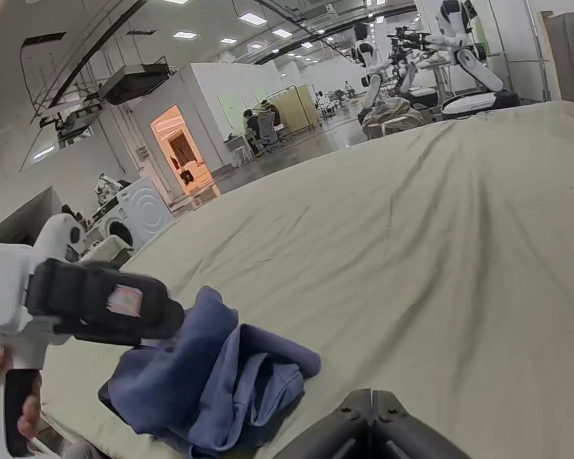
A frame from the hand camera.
- Which object, the crumpled blue short-sleeved shirt located at (219, 383) or the surface at (309, 71), has more distance to the camera? Format: JSON
- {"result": "surface at (309, 71)"}
- distance the crumpled blue short-sleeved shirt located at (219, 383) and the surface at (316, 225)
Measure in mm. Format: JSON
- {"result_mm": 358}
- Looking at this photo, what's the depth of the surface at (123, 148) in mm? Format: JSON
- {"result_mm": 7084}
- From the camera, how far is the surface at (205, 215) in mm? Format: JSON
- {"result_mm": 1144}
- What's the depth to the surface at (558, 134) in mm? Format: JSON
- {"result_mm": 439}
- Report the depth value at the surface at (316, 225). Measure in mm. Format: JSON
- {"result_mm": 522}
- I'm wondering how far the surface at (572, 257) is from the surface at (309, 71). Measure in mm. Format: JSON
- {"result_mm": 8412}
- Which of the surface at (161, 201) or the surface at (572, 257) is the shorter distance from the camera? Format: JSON
- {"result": "surface at (572, 257)"}
